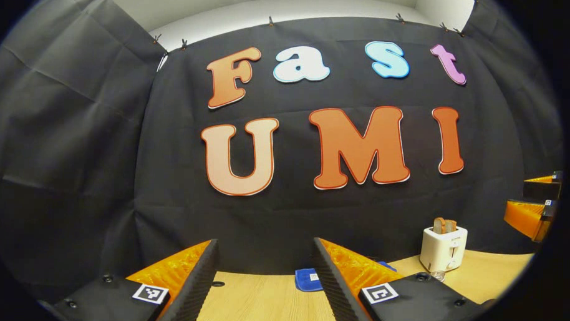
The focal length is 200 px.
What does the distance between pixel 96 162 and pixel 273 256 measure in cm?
80.5

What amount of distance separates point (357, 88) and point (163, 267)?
868 mm

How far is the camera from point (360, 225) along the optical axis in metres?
0.667

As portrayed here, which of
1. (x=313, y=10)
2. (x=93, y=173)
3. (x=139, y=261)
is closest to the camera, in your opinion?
(x=93, y=173)

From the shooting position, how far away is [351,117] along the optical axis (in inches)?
28.70

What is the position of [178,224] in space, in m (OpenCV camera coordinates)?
(-0.459, 0.324, 0.741)

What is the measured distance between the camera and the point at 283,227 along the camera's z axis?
2.391ft

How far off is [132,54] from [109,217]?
2.939 ft

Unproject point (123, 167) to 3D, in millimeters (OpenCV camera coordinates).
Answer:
(-666, 39, 628)

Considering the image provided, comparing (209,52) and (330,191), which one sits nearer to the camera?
(330,191)

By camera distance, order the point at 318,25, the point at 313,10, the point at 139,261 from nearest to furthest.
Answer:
the point at 139,261 < the point at 318,25 < the point at 313,10

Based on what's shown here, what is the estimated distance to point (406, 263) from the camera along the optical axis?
58.5 cm

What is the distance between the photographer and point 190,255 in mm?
113

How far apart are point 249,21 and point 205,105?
0.996 m

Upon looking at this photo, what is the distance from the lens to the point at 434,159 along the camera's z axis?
1.934ft

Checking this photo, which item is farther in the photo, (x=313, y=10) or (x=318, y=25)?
(x=313, y=10)

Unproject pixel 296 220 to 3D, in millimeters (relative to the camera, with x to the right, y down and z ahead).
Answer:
(47, 257, 723)

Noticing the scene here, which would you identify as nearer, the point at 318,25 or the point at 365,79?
the point at 365,79

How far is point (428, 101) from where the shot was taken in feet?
2.091

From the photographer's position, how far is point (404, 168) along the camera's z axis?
0.635 meters

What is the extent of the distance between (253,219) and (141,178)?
1.774 feet

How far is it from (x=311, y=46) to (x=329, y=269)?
1.019m

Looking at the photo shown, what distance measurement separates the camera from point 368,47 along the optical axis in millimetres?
783
